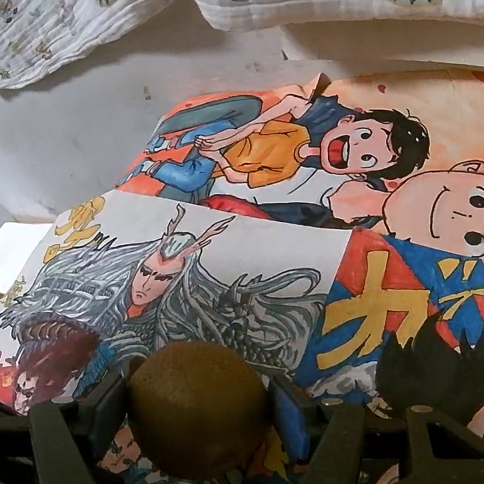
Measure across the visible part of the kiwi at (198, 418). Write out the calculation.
True span ≈ 5.0 cm
Endpoints: (197, 342), (200, 481)
Span in pixels = √((200 − 197)² + (481 − 342)²) = 139 px
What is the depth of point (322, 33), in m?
0.242
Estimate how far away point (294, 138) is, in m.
0.291
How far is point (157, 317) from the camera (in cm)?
23.8
